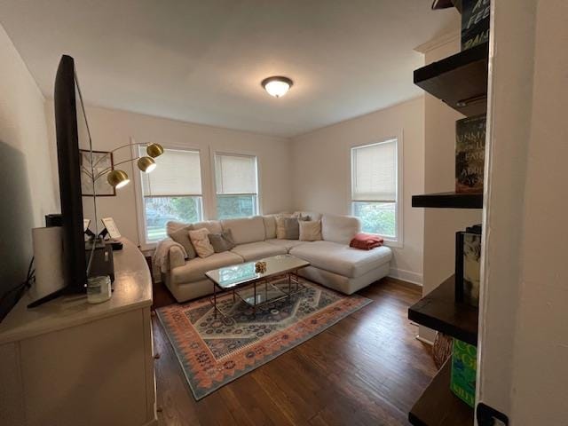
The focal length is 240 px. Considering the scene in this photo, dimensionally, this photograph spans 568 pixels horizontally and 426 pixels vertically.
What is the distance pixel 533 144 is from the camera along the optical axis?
0.31 metres

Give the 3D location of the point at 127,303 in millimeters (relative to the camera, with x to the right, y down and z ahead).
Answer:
(-662, 380, 1009)

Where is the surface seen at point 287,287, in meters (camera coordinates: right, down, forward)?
(0.05, 1.00, 3.21)

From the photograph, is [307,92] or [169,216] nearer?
[307,92]

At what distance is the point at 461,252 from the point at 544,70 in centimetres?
56

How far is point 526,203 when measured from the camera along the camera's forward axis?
1.04 feet

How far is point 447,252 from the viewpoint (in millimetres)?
1898

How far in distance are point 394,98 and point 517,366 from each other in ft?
11.1

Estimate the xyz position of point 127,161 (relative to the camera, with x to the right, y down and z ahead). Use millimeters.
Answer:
(-2153, -702, 3283)

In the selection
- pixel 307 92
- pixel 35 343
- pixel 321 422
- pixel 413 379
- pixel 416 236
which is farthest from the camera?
pixel 416 236

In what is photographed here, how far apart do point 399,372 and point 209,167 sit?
3639mm

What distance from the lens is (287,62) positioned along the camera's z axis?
2104 millimetres

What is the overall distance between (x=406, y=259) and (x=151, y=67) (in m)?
3.75

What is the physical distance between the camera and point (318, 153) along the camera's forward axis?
14.9ft

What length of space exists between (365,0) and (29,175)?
2.64 m

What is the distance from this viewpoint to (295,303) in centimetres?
279

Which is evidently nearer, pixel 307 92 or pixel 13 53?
pixel 13 53

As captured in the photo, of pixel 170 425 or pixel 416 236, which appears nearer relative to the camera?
pixel 170 425

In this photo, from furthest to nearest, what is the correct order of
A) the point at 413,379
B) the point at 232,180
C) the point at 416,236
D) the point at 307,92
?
the point at 232,180 > the point at 416,236 > the point at 307,92 > the point at 413,379

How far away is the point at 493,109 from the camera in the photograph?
35cm

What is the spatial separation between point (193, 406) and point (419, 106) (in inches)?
152

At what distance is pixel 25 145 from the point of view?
1.80 metres

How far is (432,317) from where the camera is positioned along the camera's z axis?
2.08ft
